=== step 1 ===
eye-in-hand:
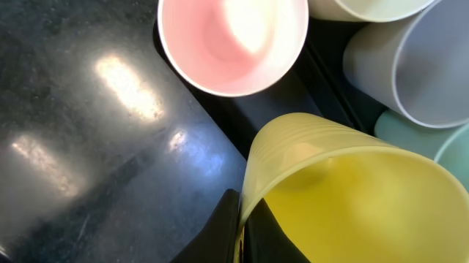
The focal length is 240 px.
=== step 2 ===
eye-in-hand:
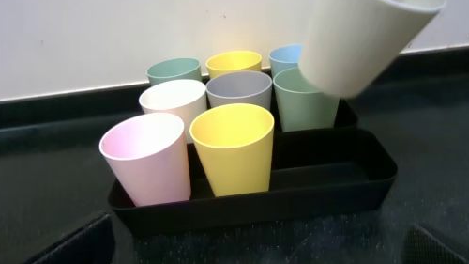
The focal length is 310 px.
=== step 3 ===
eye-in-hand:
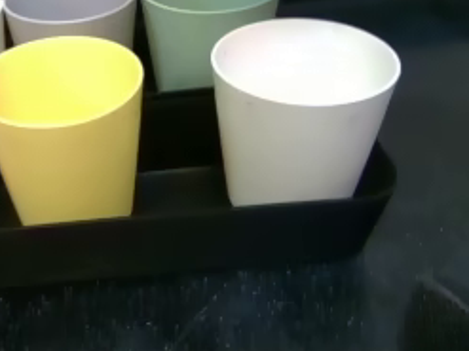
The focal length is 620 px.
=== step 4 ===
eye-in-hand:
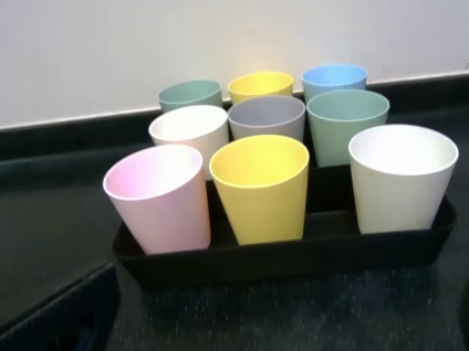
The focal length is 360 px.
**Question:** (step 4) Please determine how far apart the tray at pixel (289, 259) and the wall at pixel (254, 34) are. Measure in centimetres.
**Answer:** roughly 29.5 cm

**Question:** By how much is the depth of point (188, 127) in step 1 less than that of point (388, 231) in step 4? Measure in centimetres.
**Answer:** 3.7 cm

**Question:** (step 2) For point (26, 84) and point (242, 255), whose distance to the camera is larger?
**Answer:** point (26, 84)

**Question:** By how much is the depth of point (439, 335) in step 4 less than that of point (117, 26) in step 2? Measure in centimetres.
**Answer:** 23.5 cm

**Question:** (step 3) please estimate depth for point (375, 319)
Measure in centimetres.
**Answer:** roughly 28.6 cm

